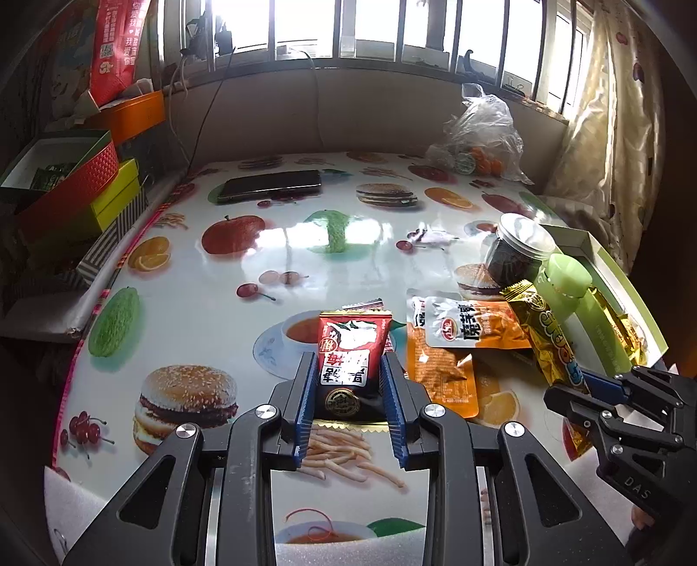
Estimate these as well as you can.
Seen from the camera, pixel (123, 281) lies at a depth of twenty-four centimetres.
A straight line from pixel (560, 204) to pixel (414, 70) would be fifty-three centimetres long.
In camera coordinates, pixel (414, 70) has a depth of forty-four centimetres.
